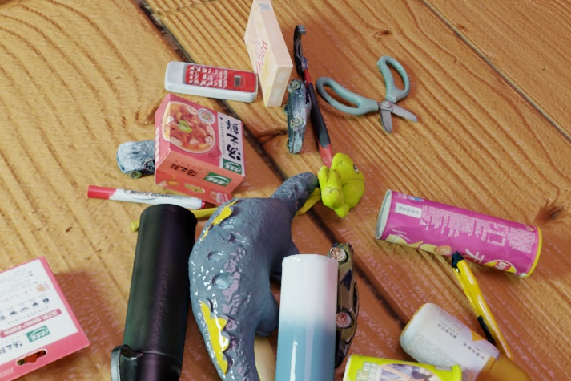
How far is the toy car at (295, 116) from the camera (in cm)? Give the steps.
Opposite edges: (301, 81), (290, 153)
Actual size parallel to the image plane ≈ 10.5 cm
Apparent size = √((301 − 290)² + (153 − 81)²) = 73 px
Focal length ≈ 730 px
Distance from the camera = focal length × actual size ÷ apparent size = 730 × 10.5 ÷ 73 = 105.0 cm
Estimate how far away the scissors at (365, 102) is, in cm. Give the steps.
Opposite edges: (324, 101), (406, 73)
Actual size parallel to the image plane ≈ 13.6 cm
Apparent size = √((406 − 324)² + (101 − 73)²) = 87 px
Distance from the camera = focal length × actual size ÷ apparent size = 730 × 13.6 ÷ 87 = 114.1 cm
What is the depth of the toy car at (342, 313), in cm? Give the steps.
Opposite edges: (336, 243), (343, 361)
Actual size parallel to the image plane ≈ 14.0 cm
Apparent size = √((343 − 336)² + (361 − 243)²) = 118 px
Distance from the camera = focal length × actual size ÷ apparent size = 730 × 14.0 ÷ 118 = 86.6 cm
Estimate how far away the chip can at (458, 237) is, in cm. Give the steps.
Opposite edges: (378, 213), (540, 254)
Actual size parallel to the image plane ≈ 22.3 cm
Apparent size = √((540 − 378)² + (254 − 213)²) = 167 px
Distance from the camera = focal length × actual size ÷ apparent size = 730 × 22.3 ÷ 167 = 97.5 cm
